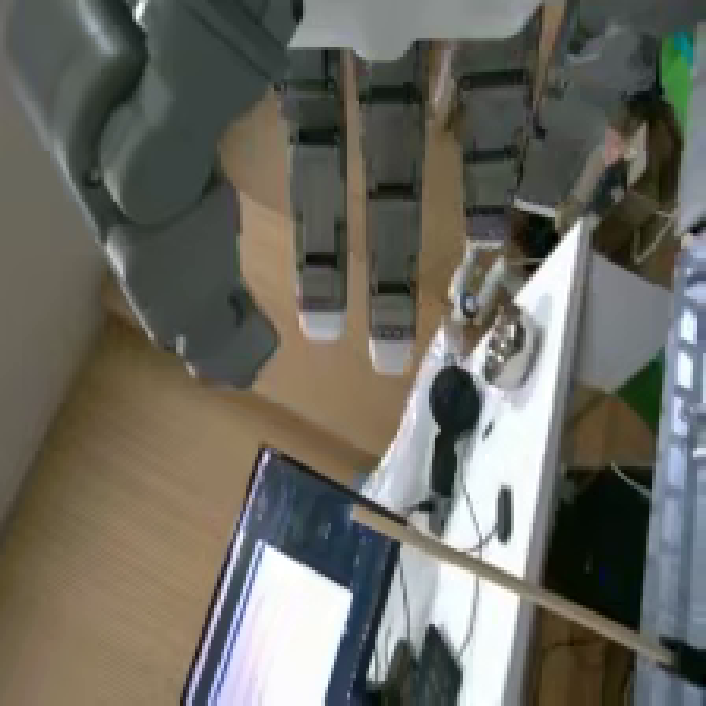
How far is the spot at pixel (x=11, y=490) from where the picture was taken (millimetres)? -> Roughly 2290 millimetres.
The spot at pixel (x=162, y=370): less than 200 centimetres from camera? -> no
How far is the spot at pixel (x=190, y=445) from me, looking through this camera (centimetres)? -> 258 centimetres.
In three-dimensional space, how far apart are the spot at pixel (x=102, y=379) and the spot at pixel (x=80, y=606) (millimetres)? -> ~954 millimetres
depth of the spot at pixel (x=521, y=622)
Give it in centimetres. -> It's 51 centimetres away.
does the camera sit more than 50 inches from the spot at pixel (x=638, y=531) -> no
